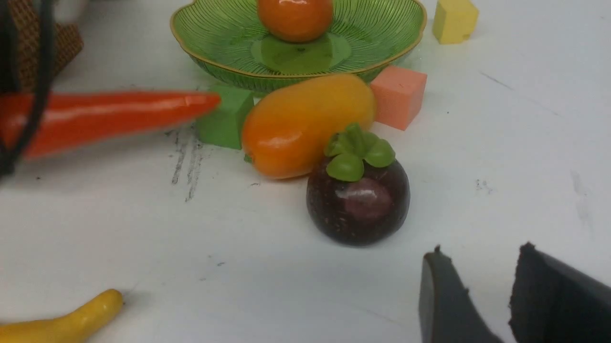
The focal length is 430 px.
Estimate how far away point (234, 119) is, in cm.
32.2
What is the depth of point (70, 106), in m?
0.265
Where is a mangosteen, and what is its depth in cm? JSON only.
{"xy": [357, 205], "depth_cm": 23.9}
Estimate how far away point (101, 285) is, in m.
0.254
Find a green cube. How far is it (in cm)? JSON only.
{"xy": [222, 124], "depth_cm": 32.9}
